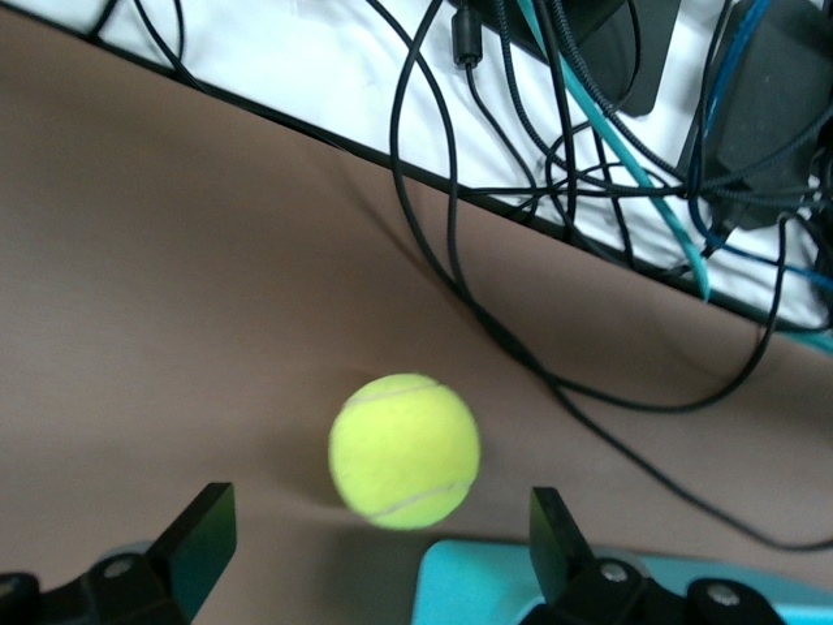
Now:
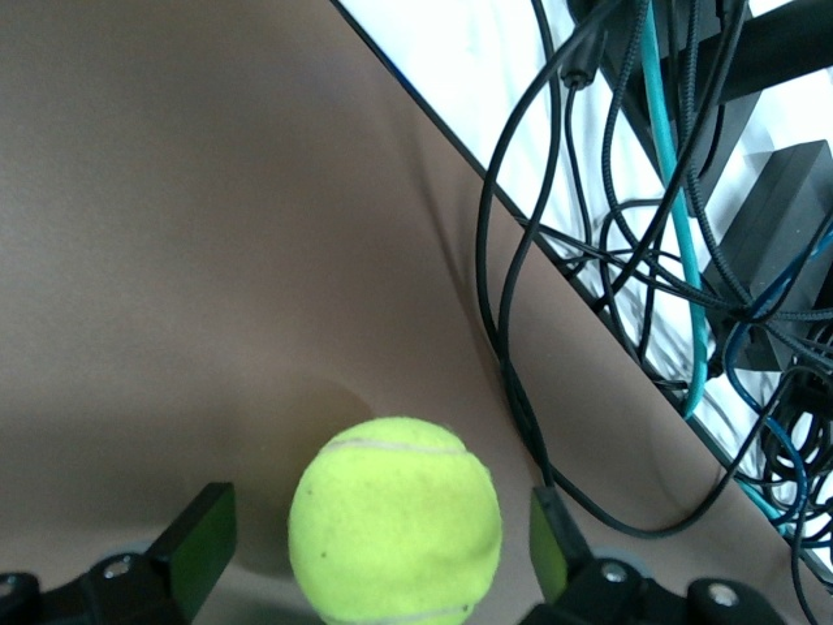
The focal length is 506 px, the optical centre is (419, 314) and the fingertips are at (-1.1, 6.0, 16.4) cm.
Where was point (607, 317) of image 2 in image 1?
[578, 237]
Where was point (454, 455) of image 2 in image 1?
[417, 389]
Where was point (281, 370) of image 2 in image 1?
[295, 370]
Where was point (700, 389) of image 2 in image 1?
[702, 266]
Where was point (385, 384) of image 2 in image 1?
[384, 356]
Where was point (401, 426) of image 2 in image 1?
[381, 382]
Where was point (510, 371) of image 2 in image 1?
[483, 314]
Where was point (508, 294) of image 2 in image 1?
[453, 251]
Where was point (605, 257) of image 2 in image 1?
[551, 191]
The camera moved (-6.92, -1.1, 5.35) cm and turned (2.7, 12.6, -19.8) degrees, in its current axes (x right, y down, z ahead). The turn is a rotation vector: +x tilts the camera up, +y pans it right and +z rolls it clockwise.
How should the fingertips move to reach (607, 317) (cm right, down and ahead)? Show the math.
Match in image 1: (578, 237)
Lens distortion: small
Without the rotation = (578, 237) rotated by (-2.7, -12.6, 19.8) degrees = (475, 301)
Shift in x = 475 − 607 = -132 px
Pixels from centre = 475 − 419 = 56 px
Depth = (focal length × move right − pixels from centre × move ahead) / shift = (506 × (-6.92) − 56 × 5.35) / (-132) = (-3501.52 − 299.6) / (-132) = -3801.12 / (-132) = 28.8 cm
Right of the camera = (x − centre x) × depth / focal length = (607 − 419) × 28.8 / 506 = 10.7 cm
Down from the camera = (y − centre y) × depth / focal length = (317 − 314) × 28.8 / 506 = 0.2 cm
Offset = (right, down, depth) − fingertips = (10.7, 0.2, 28.8) − (-1.1, 6.0, 16.4) = (11.8, -5.8, 12.4) cm
Between the fingers? no
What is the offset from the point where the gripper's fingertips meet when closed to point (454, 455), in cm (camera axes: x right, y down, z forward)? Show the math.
Match in image 1: (417, 389)
Lens distortion: small
Without the rotation = (417, 389) rotated by (-2.7, -12.6, 19.8) degrees = (275, 391)
Shift in x = 275 − 454 = -179 px
Pixels from centre = 275 − 419 = -144 px
Depth = (focal length × move right − pixels from centre × move ahead) / shift = (506 × (-6.92) − (-144) × 5.35) / (-179) = (-3501.52 − (-770.4)) / (-179) = -2731.12 / (-179) = 15.3 cm
Right of the camera = (x − centre x) × depth / focal length = (454 − 419) × 15.3 / 506 = 1.1 cm
Down from the camera = (y − centre y) × depth / focal length = (455 − 314) × 15.3 / 506 = 4.3 cm
Offset = (right, down, depth) − fingertips = (1.1, 4.3, 15.3) − (-1.1, 6.0, 16.4) = (2.2, -1.7, -1.1) cm
Between the fingers? maybe
